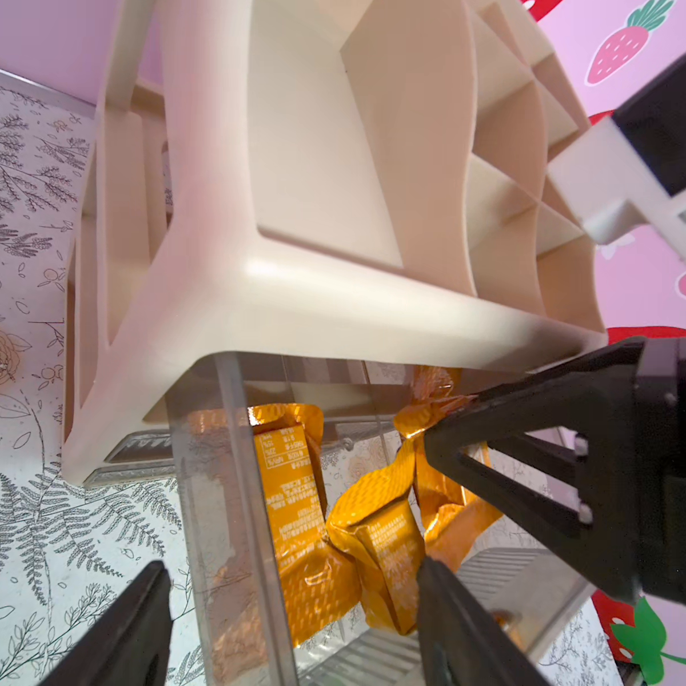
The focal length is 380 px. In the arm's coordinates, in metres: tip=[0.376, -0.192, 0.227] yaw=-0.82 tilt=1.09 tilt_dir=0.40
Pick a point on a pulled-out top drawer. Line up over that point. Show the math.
Pulled-out top drawer: pixel (235, 535)
Where the gripper would land: (121, 582)
Error right in the picture ≈ -0.013 m, ignoring height (the point only appears right of the landing spot because of the viewpoint)
Error up in the picture ≈ 0.008 m
Picture right, in the arm's axes = (cos(yaw), sin(yaw)) = (cos(-0.82), sin(-0.82)) = (0.682, -0.731)
Picture up, in the arm's axes = (-sin(yaw), cos(yaw)) = (0.731, 0.682)
Move = error right × picture right + error up × picture up = -0.013 × (0.682, -0.731) + 0.008 × (0.731, 0.682) = (-0.003, 0.015) m
Goal = tip + move = (0.376, -0.192) + (-0.003, 0.015) = (0.373, -0.177) m
Length of the move = √((-0.003)² + 0.015²) = 0.015 m
Lined up already (within 0.02 m)? 0.015 < 0.02, so yes
